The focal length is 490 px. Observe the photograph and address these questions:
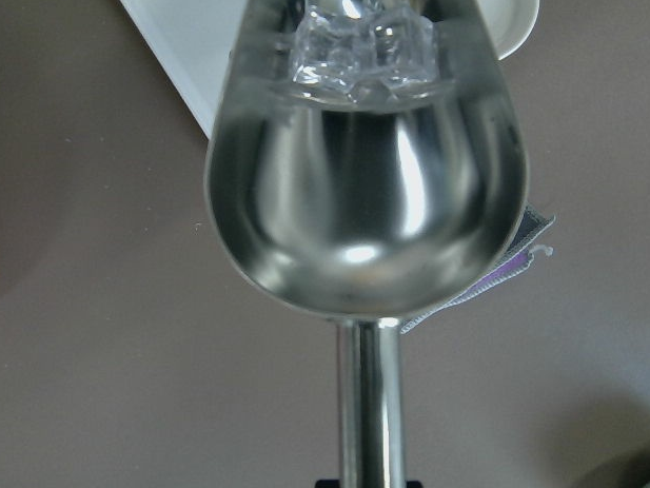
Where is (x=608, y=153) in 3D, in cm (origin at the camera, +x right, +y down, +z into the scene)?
(19.5, -6.2, 33.3)

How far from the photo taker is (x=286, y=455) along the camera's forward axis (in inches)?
14.66

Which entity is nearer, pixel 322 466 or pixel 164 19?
pixel 164 19

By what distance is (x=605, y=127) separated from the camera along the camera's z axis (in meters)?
0.328

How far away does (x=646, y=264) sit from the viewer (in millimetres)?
355

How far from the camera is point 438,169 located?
0.138m

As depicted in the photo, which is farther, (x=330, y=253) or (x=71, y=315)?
(x=71, y=315)

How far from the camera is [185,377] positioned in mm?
351

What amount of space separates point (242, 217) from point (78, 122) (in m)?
0.223

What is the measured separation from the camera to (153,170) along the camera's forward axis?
0.314 metres

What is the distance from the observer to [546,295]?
356 millimetres

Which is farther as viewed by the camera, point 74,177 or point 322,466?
point 322,466

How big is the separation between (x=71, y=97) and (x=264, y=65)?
20.7 cm

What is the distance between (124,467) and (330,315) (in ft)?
1.048

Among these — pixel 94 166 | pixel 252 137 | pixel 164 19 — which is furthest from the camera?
pixel 94 166

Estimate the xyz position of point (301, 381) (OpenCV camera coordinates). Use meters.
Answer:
(-0.017, 0.101, 0.358)

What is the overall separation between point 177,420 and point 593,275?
0.322 meters

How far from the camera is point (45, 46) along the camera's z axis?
0.959 feet

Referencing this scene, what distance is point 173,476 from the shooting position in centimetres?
37.0

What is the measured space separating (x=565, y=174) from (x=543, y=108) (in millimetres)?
49

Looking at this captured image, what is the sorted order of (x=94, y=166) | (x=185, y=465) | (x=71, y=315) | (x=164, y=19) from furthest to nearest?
(x=185, y=465) > (x=71, y=315) > (x=94, y=166) > (x=164, y=19)

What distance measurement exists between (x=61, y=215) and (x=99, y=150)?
1.99 inches

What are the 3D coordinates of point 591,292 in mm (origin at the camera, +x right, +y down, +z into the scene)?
(196, 36, 358)
